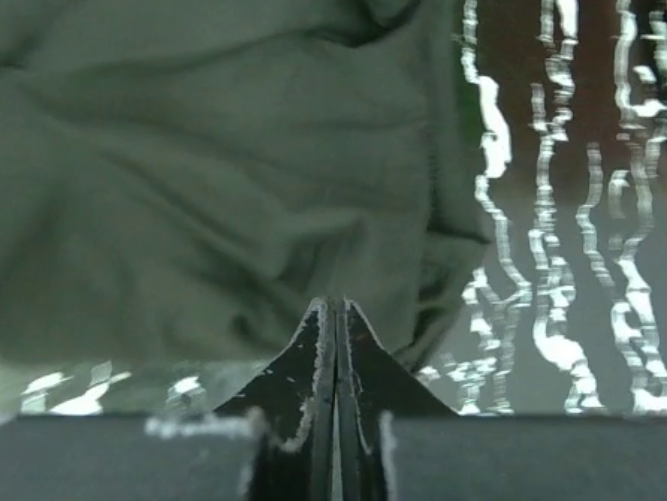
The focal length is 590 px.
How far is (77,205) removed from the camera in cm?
24.2

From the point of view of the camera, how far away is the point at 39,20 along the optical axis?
23.5 centimetres

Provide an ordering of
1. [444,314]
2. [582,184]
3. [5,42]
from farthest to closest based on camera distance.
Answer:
[582,184] → [444,314] → [5,42]

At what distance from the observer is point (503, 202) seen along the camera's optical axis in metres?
0.307

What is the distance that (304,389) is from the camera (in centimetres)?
8.9

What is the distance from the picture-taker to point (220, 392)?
26.3 centimetres

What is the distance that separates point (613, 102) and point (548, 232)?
88 millimetres

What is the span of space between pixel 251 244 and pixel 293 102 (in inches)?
2.70

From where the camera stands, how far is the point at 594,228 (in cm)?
32.7

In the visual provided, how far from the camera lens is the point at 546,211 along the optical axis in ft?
1.038

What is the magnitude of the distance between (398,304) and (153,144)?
5.14 inches

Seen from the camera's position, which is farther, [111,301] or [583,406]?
[583,406]

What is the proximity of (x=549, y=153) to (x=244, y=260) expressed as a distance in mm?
176

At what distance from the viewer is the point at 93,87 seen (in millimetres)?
242

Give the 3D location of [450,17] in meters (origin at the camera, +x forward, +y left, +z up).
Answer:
(0.295, -0.060, 0.119)

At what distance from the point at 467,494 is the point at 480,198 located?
0.929 ft

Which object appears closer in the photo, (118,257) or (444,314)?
(118,257)

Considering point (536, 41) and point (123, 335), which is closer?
point (123, 335)

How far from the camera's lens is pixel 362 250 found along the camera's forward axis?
0.269 meters

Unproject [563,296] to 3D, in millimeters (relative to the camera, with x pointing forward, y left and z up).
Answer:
(322, -127, -26)

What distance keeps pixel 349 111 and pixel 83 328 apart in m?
0.152

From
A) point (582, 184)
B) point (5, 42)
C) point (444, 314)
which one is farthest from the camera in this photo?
point (582, 184)

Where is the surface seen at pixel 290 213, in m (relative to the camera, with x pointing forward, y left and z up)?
(0.268, 0.019, 0.017)
